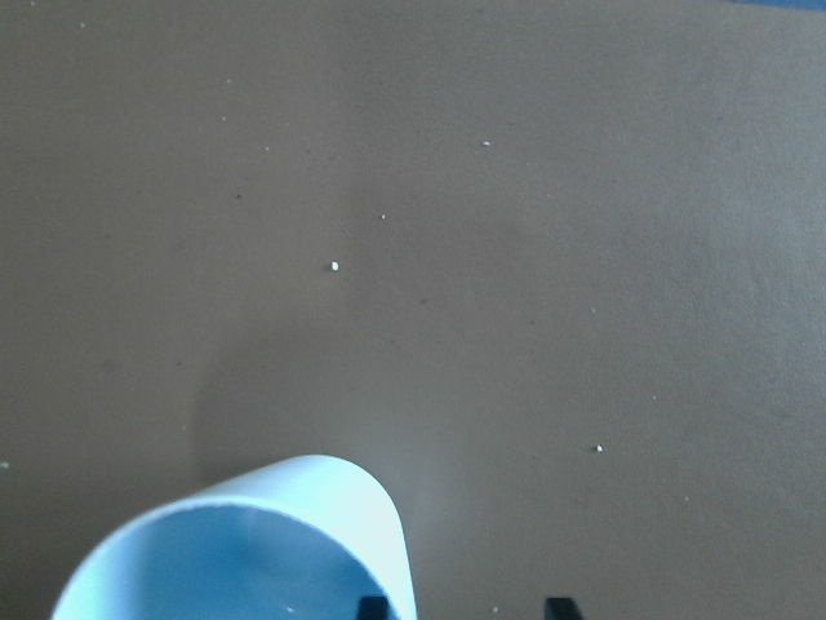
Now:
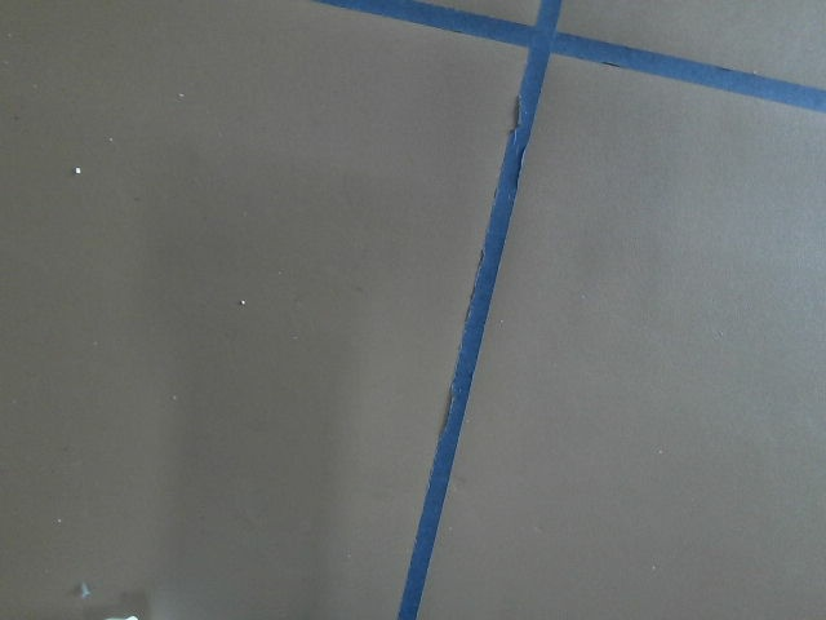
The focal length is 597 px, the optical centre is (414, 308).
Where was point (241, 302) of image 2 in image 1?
[596, 448]
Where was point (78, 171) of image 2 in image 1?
[335, 266]
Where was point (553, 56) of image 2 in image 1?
out of view
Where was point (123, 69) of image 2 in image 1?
[399, 114]
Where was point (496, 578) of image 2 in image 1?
out of view
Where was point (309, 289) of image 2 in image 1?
[702, 420]
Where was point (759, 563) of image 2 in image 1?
out of view
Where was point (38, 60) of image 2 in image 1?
[272, 112]
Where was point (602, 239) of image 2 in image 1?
out of view
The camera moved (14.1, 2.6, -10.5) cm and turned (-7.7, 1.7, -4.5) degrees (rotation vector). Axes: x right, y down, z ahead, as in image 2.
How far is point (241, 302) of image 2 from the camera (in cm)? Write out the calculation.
In image 1: (596, 448)
Lens distortion: small
With the camera's turn undone = (596, 448) rotated by (7.7, -1.7, 4.5) degrees = (565, 377)
Disparity in x = 565 - 241 = 324 px
Pixels from centre = 565 - 414 = 151 px
Depth = (focal length · move right - pixels from centre · move ahead) / disparity = (597 · 14.1 - 151 · (-10.5)) / 324 = (8417.7 - (-1585.5)) / 324 = 10003.2 / 324 = 30.9 cm
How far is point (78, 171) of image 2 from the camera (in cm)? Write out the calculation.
In image 1: (335, 266)
Lens distortion: small
With the camera's turn undone = (335, 266) rotated by (7.7, -1.7, 4.5) degrees = (322, 177)
Disparity in x = 322 - 78 = 244 px
Pixels from centre = 322 - 414 = -92 px
Depth = (focal length · move right - pixels from centre · move ahead) / disparity = (597 · 14.1 - (-92) · (-10.5)) / 244 = (8417.7 - 966) / 244 = 7451.7 / 244 = 30.5 cm
